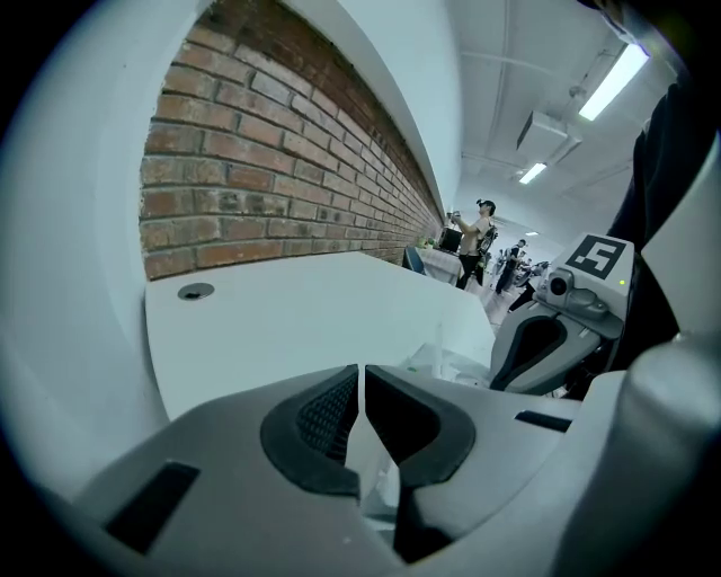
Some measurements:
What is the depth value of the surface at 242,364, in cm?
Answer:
Its depth is about 15.7 centimeters.
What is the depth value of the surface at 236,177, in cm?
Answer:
Its depth is about 28.8 centimeters.
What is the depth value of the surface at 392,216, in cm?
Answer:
Its depth is about 113.8 centimeters.
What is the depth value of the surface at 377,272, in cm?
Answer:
Its depth is about 61.1 centimeters.
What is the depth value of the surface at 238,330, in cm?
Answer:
Its depth is about 19.8 centimeters.
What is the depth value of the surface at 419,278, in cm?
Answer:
Its depth is about 65.8 centimeters.
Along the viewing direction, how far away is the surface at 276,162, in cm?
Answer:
About 35.2 centimeters.
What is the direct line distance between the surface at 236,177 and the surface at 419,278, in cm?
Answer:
Approximately 66.5 centimeters.
